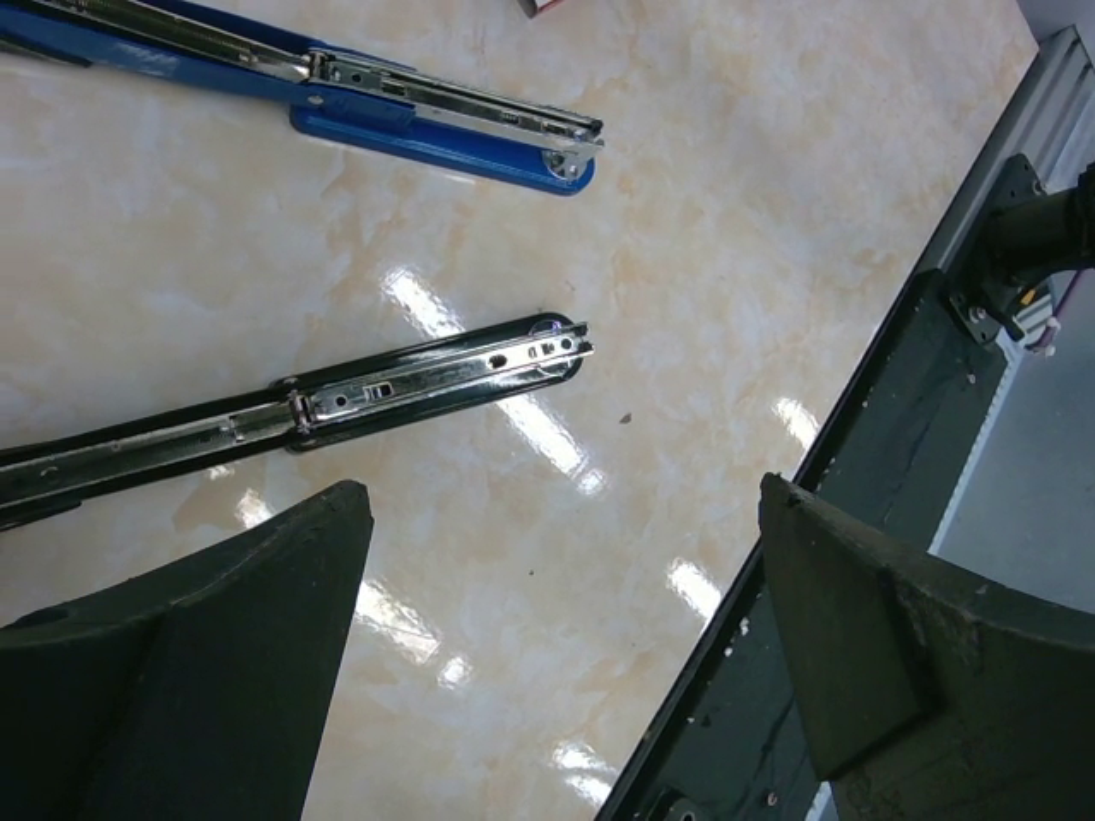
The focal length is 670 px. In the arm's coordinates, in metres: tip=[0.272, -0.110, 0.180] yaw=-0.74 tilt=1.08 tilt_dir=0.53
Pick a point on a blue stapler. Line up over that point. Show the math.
Blue stapler: pixel (344, 94)
Going straight down, the gripper lands at: (385, 499)
Offset right in the picture ≈ -0.029 m
Offset up in the picture ≈ 0.167 m
Picture right, in the arm's axes = (cos(yaw), sin(yaw)) = (cos(-0.74), sin(-0.74)) = (0.738, -0.674)
Picture up, in the arm's axes = (-sin(yaw), cos(yaw)) = (0.674, 0.738)
Move = offset right * picture right + offset up * picture up = -0.029 * (0.738, -0.674) + 0.167 * (0.674, 0.738) = (0.091, 0.143) m
New position = tip + move = (0.272, -0.110) + (0.091, 0.143) = (0.363, 0.033) m
Length of the move = sqrt(0.091^2 + 0.143^2) = 0.169 m
Lined up before moving (within 0.02 m)? 0.169 >= 0.02, so no
